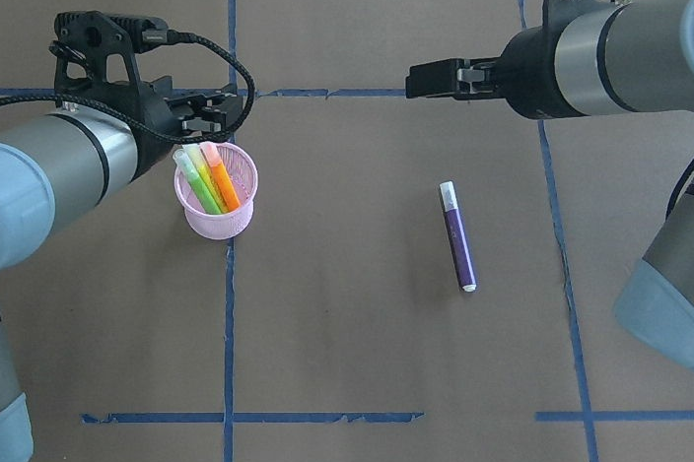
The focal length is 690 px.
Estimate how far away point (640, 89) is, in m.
0.447
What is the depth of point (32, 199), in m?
0.405
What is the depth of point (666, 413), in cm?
76.4
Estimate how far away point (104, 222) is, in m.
0.832
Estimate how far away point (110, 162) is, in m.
0.479
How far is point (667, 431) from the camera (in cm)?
75.8
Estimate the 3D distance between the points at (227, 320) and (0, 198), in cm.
45.0
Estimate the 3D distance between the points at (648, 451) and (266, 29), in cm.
67.2
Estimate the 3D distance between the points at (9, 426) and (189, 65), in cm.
55.1
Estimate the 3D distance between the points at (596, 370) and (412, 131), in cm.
34.9
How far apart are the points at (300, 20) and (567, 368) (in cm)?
54.2
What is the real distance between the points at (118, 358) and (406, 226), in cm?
37.2
